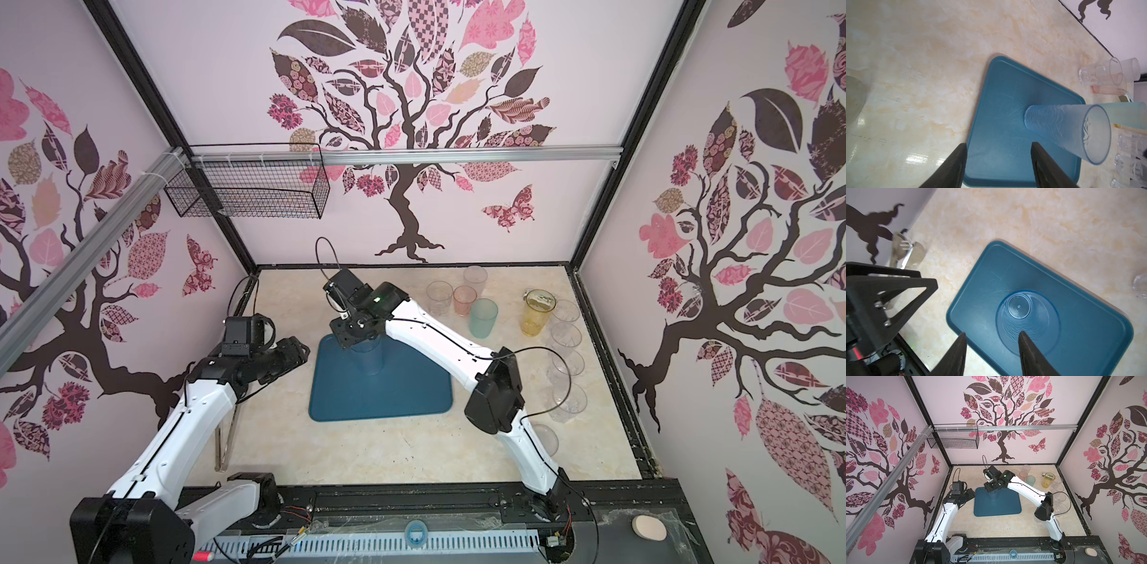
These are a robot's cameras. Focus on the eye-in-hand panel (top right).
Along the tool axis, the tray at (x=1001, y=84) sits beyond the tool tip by 6.7 inches.
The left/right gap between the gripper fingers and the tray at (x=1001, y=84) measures 0.4 inches to the right.
